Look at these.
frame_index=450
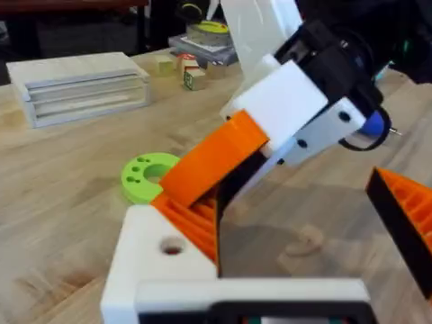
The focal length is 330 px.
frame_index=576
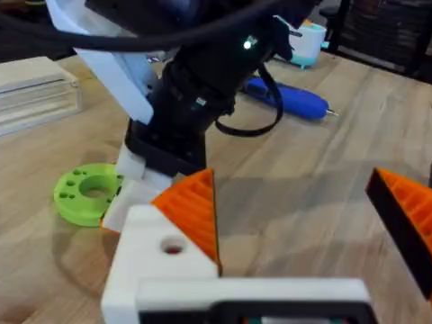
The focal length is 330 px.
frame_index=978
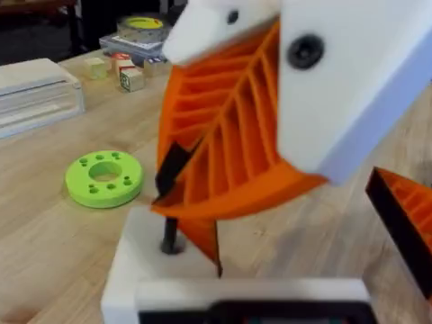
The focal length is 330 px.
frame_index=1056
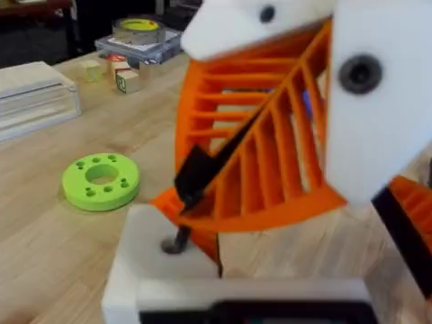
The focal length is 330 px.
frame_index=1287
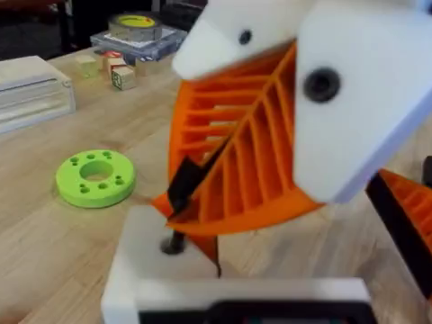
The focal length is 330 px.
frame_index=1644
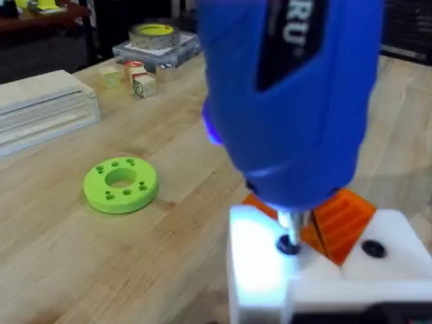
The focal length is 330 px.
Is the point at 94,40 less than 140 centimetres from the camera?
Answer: nope
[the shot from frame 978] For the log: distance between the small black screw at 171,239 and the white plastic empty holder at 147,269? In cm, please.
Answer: The distance from the small black screw at 171,239 to the white plastic empty holder at 147,269 is 1.5 centimetres.
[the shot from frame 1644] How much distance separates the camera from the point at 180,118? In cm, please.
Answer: Seen from the camera, the point at 180,118 lies at a depth of 55.8 centimetres.
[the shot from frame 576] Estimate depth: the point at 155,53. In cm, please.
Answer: From the lens, the point at 155,53 is about 66.6 centimetres away.
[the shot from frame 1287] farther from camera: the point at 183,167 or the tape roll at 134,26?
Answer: Comparing how far the point at 183,167 and the tape roll at 134,26 are from the camera, the farther is the tape roll at 134,26.
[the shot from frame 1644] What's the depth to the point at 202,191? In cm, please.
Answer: The camera's distance to the point at 202,191 comes out to 41.8 centimetres.
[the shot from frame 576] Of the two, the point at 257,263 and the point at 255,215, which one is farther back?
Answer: Of the point at 257,263 and the point at 255,215, the camera is farther from the point at 255,215.
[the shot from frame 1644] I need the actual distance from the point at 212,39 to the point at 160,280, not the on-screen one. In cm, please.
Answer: The distance from the point at 212,39 to the point at 160,280 is 27.2 centimetres.
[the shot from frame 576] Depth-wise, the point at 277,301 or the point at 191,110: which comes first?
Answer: In the depth comparison of the point at 277,301 and the point at 191,110, the closer one is the point at 277,301.
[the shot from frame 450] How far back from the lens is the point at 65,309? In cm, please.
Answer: The range from the camera to the point at 65,309 is 27.7 centimetres.
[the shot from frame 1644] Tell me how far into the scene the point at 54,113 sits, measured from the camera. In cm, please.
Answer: The depth of the point at 54,113 is 50.2 centimetres.
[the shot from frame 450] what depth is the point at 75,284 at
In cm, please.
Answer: From where the picture was taken, the point at 75,284 is about 29.4 centimetres away.
